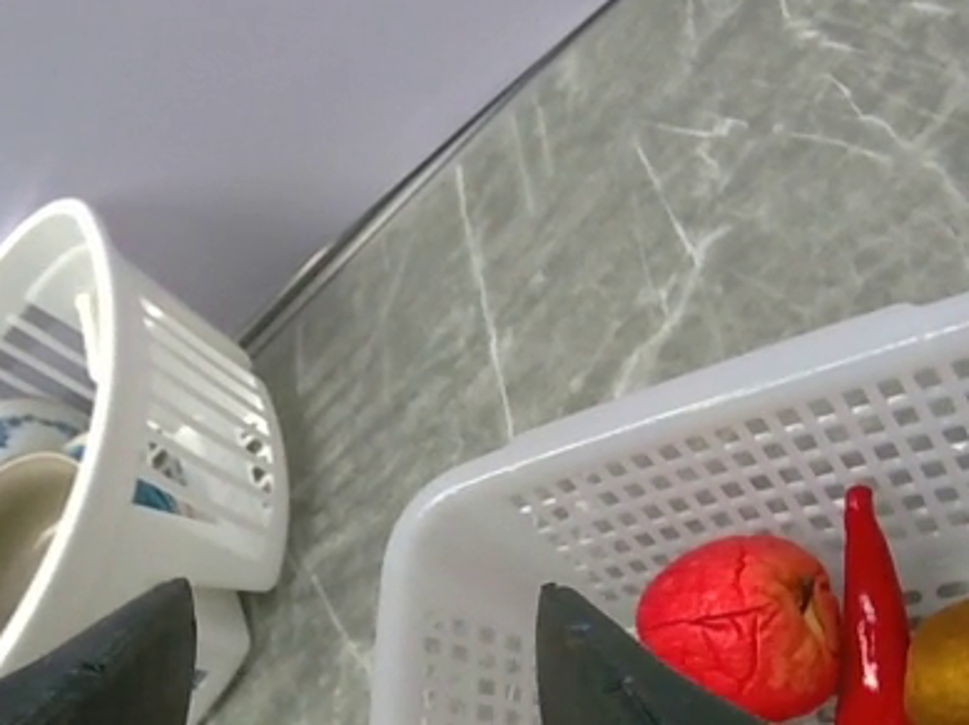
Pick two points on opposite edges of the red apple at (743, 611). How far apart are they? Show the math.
Real size ≈ 6.4 cm
Edge pixels: (665, 567), (839, 665)
Size in pixels = sqrt((839 - 665)^2 + (665 - 567)^2) = 200 px
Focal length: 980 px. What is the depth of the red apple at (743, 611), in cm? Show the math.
Distance from the camera = focal length * real size / size in pixels = 980 * 6.4 / 200 = 31.4 cm
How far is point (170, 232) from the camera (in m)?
0.663
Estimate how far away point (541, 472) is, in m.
0.357
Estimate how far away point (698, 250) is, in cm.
47.7
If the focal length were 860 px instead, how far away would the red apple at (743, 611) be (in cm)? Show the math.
Distance from the camera = focal length * real size / size in pixels = 860 * 6.4 / 200 = 27.5 cm
